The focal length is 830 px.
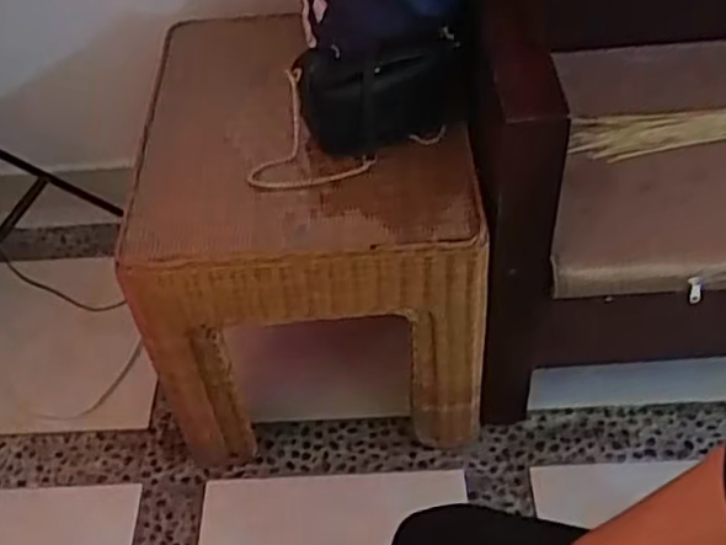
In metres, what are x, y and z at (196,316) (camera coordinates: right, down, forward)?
(-0.208, 0.055, 1.037)

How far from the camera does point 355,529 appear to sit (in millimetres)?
1242

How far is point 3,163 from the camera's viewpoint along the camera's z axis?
1.566 metres

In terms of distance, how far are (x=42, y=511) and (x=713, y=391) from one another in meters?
1.085

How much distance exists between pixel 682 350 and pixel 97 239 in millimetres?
1105

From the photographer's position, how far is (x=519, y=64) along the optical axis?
3.821ft

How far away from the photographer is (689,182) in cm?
113.9

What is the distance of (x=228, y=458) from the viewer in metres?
1.301

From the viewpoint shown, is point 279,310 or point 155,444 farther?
point 155,444

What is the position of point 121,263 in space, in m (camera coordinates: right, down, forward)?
(-0.279, -0.010, 0.959)

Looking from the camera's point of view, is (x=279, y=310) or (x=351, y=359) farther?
(x=351, y=359)

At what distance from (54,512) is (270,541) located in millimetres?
389

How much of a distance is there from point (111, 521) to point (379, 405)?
49.4cm

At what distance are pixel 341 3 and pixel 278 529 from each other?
0.757 metres

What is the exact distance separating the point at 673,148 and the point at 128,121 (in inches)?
39.63

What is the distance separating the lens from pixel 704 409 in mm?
1301

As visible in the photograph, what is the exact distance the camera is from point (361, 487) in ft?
4.164

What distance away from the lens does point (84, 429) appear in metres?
1.368

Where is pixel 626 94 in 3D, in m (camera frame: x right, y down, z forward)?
(0.411, -0.278, 1.301)

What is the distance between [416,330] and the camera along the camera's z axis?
42.05 inches

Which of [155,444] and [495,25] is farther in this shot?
[155,444]
